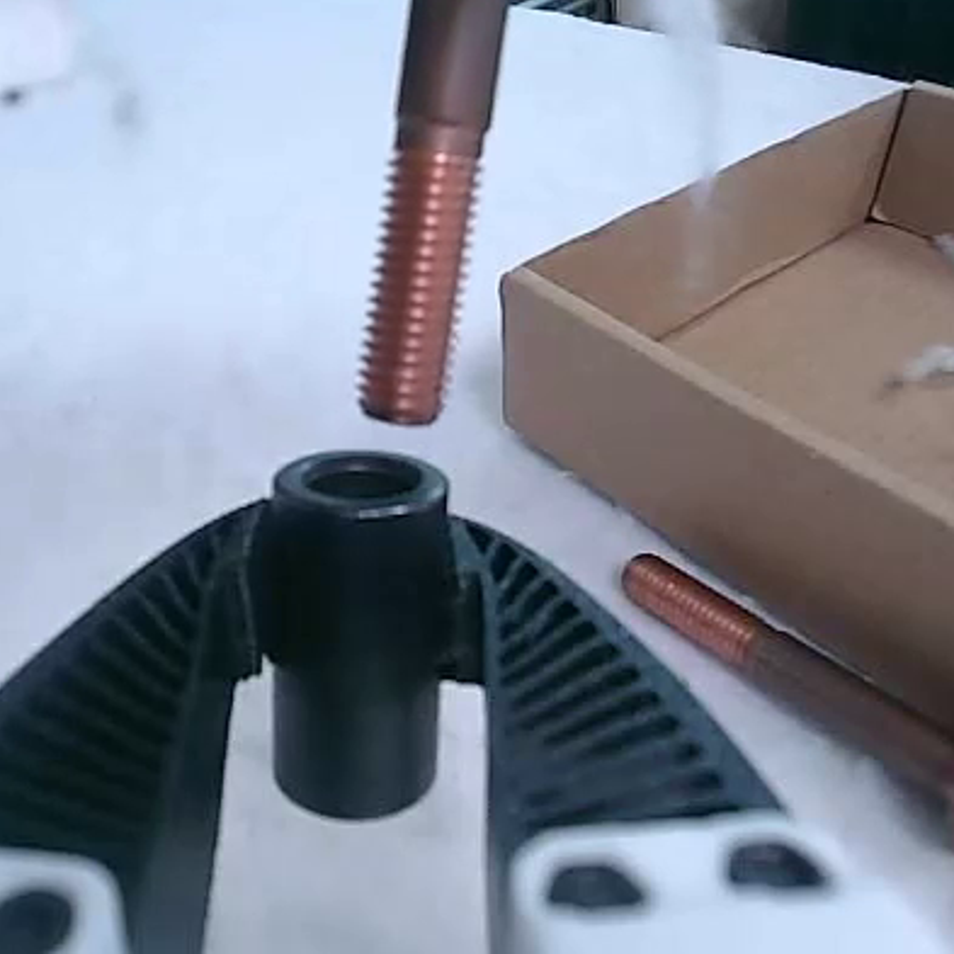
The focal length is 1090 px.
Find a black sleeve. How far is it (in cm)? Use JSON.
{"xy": [358, 627], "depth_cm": 12.1}
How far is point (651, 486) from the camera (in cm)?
23.7
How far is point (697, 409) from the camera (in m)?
0.214
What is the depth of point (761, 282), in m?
0.318
